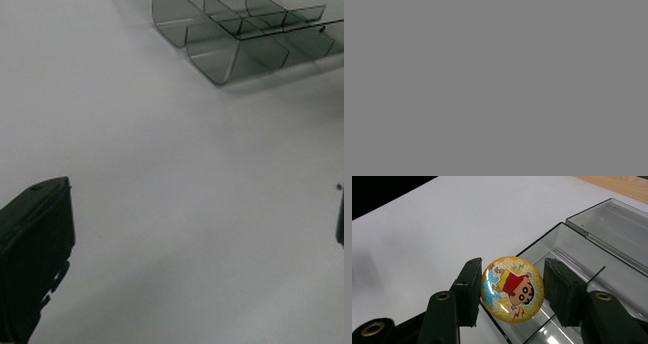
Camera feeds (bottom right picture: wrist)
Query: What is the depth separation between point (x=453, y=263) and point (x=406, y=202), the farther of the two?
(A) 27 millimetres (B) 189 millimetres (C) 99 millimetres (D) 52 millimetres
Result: C
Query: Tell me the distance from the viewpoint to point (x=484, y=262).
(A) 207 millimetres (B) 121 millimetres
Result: A
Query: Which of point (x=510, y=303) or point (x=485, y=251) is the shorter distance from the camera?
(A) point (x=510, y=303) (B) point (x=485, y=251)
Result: A
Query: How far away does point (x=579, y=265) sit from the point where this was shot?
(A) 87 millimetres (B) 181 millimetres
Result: B
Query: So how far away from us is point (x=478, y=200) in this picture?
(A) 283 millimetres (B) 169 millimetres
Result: A
